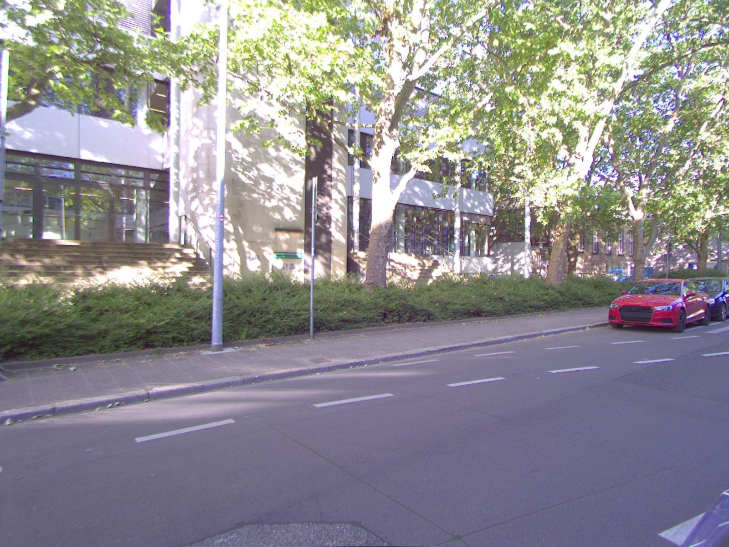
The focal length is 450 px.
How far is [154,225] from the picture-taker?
2160 cm

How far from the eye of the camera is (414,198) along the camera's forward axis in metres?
29.2

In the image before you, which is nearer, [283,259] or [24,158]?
[283,259]

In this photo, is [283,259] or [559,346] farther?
[283,259]

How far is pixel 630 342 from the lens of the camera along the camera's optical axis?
986 centimetres

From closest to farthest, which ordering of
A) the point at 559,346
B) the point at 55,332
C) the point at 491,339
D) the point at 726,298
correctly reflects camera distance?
the point at 55,332, the point at 559,346, the point at 491,339, the point at 726,298

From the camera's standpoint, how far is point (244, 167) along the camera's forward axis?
17.0 metres

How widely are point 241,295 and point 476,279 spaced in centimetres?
886

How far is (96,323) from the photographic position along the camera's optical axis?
7.55 metres

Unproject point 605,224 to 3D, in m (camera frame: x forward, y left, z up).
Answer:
(45.74, -24.67, 4.86)

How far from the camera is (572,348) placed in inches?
357

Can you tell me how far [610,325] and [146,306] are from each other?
40.9 feet

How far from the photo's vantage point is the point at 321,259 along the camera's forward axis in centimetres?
1915

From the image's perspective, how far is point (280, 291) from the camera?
32.9ft

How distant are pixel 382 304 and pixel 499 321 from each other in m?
4.07

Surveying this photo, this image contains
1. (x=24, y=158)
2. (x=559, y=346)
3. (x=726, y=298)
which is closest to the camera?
(x=559, y=346)

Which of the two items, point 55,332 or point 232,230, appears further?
point 232,230

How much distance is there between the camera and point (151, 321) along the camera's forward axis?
775cm

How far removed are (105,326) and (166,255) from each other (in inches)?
331

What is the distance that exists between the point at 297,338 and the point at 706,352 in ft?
26.0

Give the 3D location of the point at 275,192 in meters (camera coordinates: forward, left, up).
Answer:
(17.75, 3.48, 3.04)

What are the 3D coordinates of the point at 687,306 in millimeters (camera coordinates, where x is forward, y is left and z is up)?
(12144, -8790, -859)

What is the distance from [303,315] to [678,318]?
9.79 m
